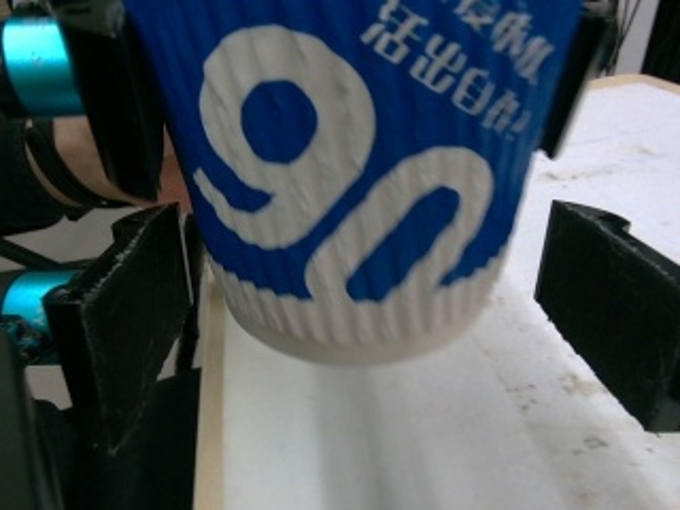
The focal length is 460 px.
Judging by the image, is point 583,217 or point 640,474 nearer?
point 583,217

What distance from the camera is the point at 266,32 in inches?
2.46

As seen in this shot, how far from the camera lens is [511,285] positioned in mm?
291

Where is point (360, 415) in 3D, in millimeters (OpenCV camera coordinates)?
(10, 78, 225)

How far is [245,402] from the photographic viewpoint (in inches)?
9.32

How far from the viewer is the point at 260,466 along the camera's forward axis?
0.21 metres

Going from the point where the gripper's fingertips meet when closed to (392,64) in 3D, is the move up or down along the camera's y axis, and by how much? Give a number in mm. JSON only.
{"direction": "up", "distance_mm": 33}

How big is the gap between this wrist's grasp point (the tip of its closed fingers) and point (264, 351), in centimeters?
16.8

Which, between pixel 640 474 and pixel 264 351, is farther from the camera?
pixel 264 351

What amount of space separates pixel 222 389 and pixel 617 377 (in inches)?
7.91

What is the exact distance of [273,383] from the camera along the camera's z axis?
24.5 cm

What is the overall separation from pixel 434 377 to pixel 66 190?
21.8 centimetres

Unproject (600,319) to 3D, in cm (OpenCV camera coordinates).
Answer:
(5.1, 1.3, 9.1)

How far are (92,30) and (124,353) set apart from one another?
51 millimetres

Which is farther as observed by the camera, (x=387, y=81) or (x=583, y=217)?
(x=583, y=217)

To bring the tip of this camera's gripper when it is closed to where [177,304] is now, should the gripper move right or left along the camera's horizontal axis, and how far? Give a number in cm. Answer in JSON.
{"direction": "left", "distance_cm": 4.1}

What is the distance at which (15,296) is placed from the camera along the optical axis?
79 mm

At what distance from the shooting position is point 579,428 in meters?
0.21

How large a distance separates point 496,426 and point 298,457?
0.09m

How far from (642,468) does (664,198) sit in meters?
0.24

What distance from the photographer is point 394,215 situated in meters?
0.08

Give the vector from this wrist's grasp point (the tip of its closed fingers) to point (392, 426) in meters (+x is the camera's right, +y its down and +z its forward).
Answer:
(0.019, 0.074, 0.106)

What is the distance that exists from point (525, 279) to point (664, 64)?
1294mm

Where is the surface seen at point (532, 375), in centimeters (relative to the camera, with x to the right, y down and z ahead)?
(9.6, 6.0, 23.4)

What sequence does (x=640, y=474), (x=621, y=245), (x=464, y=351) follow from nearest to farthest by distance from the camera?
(x=621, y=245)
(x=640, y=474)
(x=464, y=351)

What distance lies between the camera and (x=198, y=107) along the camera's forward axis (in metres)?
0.07

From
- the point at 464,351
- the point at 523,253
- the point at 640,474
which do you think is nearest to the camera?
the point at 640,474
